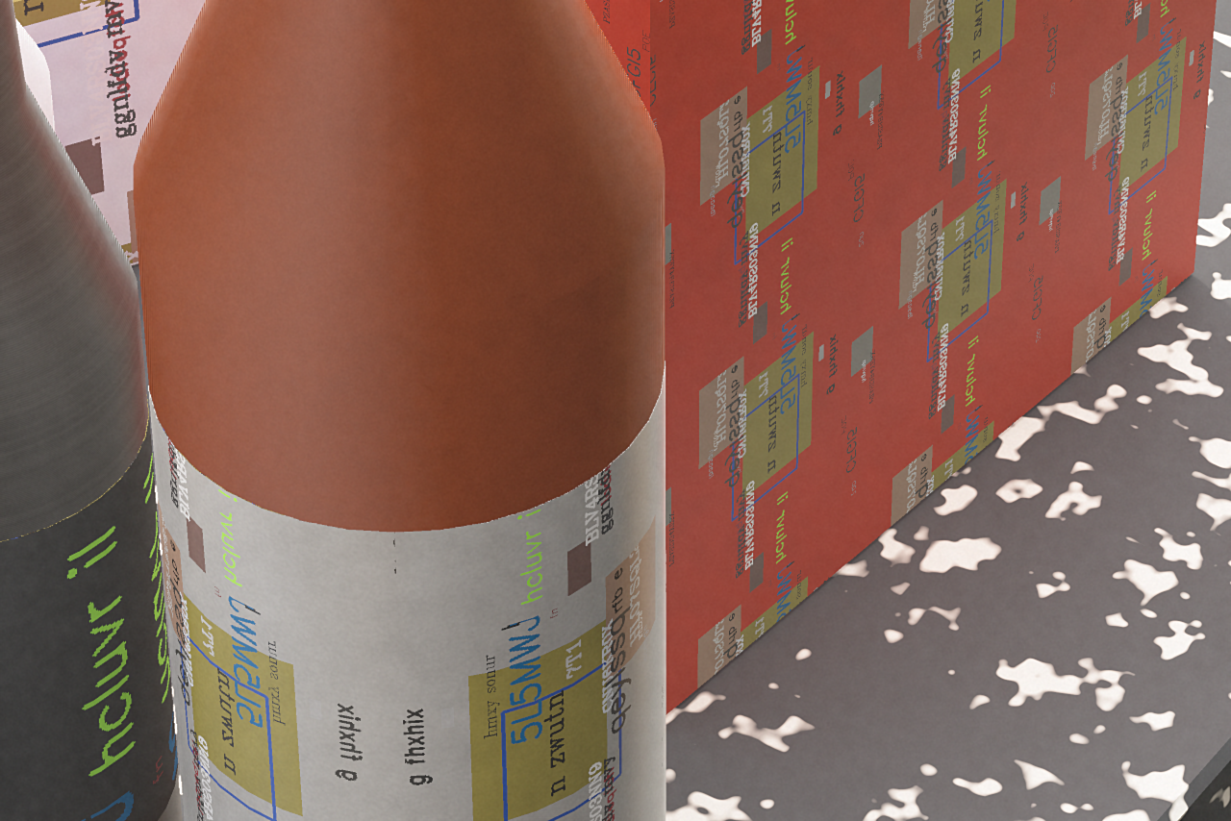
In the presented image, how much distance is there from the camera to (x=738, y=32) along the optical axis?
84.1cm

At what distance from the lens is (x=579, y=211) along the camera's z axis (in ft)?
2.337

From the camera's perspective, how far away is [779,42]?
85.2cm

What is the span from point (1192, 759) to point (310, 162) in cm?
27.0

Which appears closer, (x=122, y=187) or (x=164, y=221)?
(x=164, y=221)

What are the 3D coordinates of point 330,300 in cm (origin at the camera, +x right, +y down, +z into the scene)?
(-3.9, -1.5, 70.6)

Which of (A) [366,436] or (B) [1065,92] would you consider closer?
(A) [366,436]

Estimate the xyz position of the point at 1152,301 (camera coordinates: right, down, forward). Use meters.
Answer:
(0.105, -0.021, 1.006)

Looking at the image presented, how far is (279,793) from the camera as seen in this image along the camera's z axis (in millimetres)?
769

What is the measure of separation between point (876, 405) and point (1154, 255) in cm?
9.2

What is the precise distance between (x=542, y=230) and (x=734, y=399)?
0.185 m

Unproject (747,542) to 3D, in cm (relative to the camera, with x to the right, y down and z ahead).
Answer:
(2.3, 2.3, 91.5)

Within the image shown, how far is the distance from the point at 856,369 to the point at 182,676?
0.609ft

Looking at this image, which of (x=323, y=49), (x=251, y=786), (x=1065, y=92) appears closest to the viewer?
(x=323, y=49)

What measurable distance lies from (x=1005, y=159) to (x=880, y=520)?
72mm

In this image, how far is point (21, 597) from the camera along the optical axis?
78.9 cm

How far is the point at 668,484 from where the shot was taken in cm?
88.4

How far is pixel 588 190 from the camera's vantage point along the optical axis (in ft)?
2.341

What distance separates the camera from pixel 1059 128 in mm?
945

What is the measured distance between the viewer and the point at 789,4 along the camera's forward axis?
33.45 inches

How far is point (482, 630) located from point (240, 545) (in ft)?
0.121

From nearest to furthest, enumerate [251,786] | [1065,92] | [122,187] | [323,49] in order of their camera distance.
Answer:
[323,49]
[251,786]
[1065,92]
[122,187]
